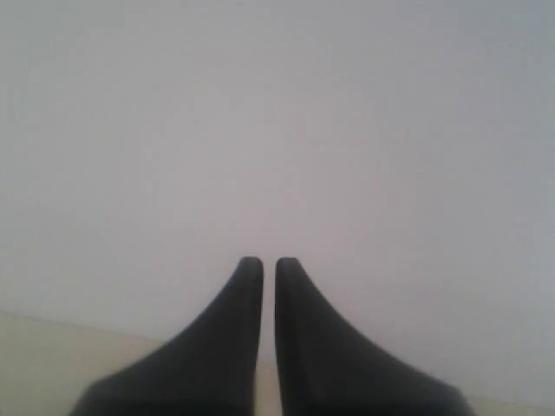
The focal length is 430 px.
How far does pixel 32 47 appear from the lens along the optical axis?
59.3 cm

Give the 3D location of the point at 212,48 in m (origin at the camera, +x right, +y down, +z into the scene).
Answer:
(-0.089, -0.195, 0.596)

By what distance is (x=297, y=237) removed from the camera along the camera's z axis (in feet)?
2.194

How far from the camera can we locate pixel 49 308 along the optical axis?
68.6cm

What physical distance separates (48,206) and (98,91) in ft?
0.630

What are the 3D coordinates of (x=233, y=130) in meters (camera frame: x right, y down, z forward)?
(-0.062, -0.086, 0.626)

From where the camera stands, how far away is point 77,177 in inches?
25.08

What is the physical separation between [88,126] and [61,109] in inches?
1.70

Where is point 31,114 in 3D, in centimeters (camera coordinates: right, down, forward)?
(-34.7, -10.5, 61.4)

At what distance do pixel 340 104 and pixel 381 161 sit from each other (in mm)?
108

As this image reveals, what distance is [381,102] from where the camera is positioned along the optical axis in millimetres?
626

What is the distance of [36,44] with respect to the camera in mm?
592

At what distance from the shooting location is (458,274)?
700 mm

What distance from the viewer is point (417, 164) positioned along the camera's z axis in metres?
0.651

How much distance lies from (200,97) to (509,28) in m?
0.447

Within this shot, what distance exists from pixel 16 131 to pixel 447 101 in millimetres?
625

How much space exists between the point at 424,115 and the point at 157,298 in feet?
1.650

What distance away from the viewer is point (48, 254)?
0.667 meters
